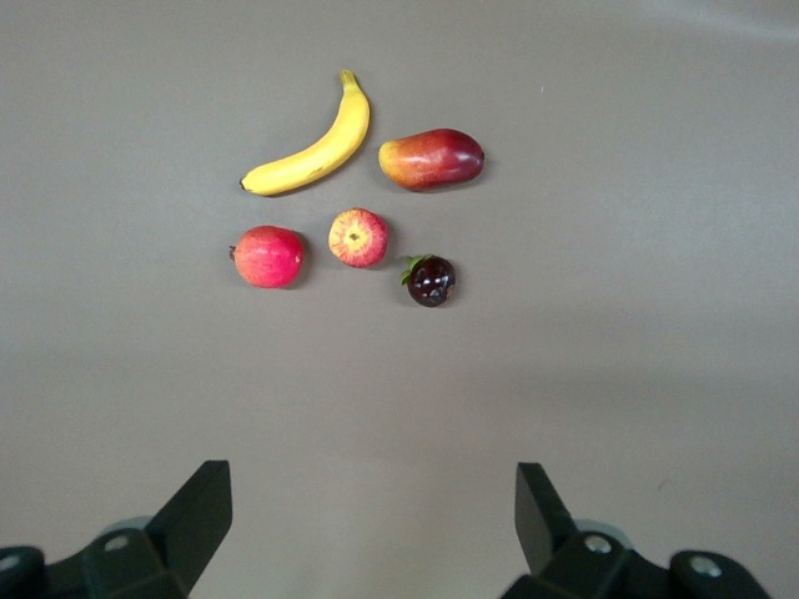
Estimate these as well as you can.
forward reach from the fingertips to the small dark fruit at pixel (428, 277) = 16 inches.
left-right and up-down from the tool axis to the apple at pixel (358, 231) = Left by 2 inches and up by 4 inches.
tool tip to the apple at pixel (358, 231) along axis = 16 inches.
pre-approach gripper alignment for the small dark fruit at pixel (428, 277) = Right by 2 inches and up by 2 inches.
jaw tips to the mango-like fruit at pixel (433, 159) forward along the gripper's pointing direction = 16 inches.
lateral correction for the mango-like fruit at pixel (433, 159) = Right.
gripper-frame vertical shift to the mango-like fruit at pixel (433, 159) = Up by 8 inches.
